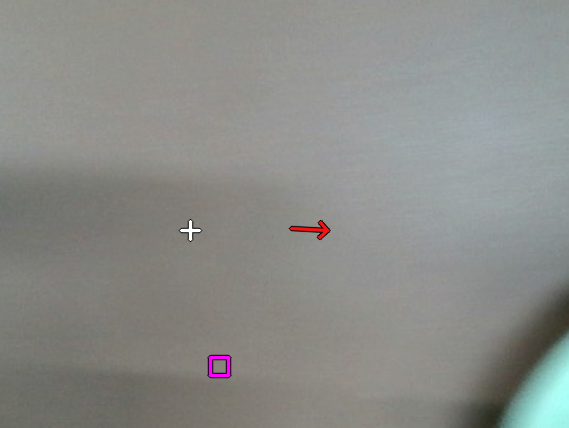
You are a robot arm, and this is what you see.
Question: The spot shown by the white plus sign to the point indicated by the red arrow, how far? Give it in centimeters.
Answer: roughly 5.1 cm

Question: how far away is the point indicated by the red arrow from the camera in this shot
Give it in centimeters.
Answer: roughly 23.1 cm

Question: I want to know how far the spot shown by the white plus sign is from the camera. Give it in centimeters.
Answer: roughly 22.9 cm

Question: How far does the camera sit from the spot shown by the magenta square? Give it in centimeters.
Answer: roughly 23.2 cm

